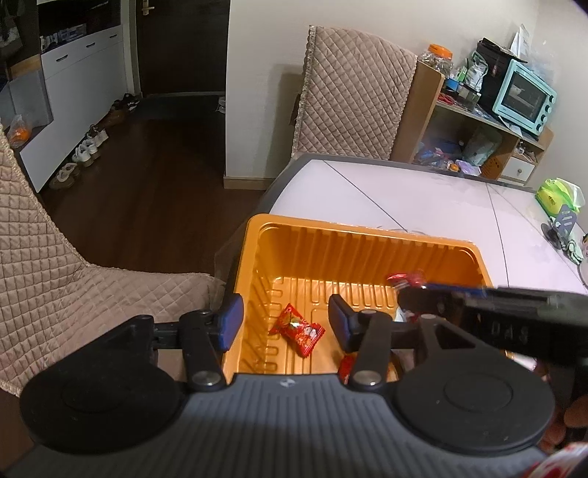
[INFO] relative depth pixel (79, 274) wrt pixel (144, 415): 55.0 centimetres
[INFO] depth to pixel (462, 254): 28.0 centimetres
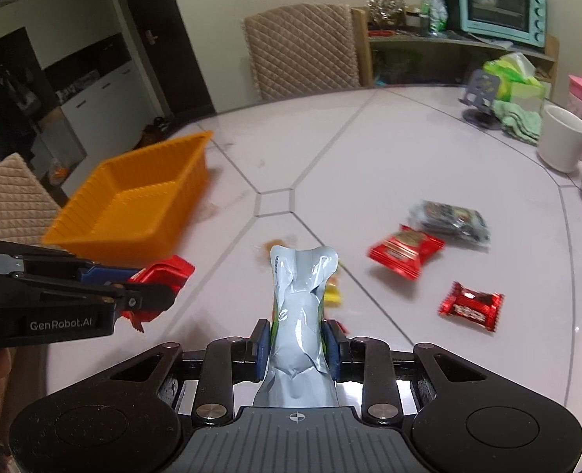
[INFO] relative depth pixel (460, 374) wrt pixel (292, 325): -6.4 centimetres
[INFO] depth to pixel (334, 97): 58.5 centimetres
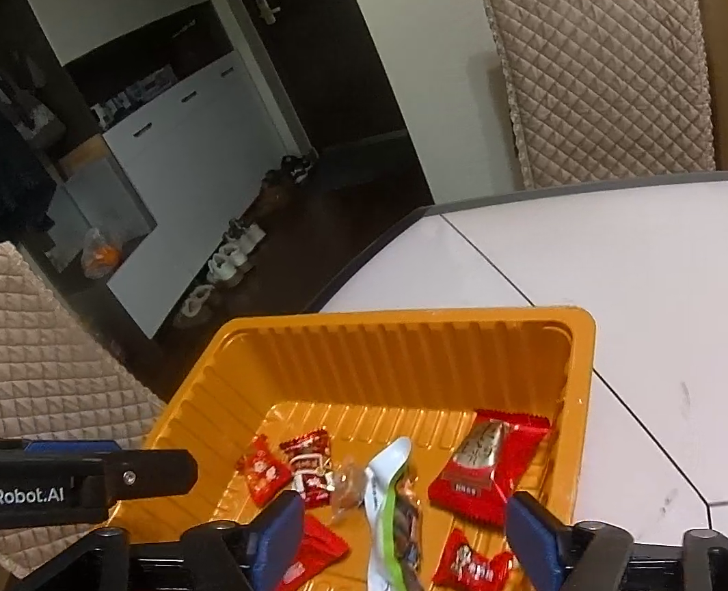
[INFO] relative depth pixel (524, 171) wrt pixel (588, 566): 98.7 centimetres
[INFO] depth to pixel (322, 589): 25.7 centimetres
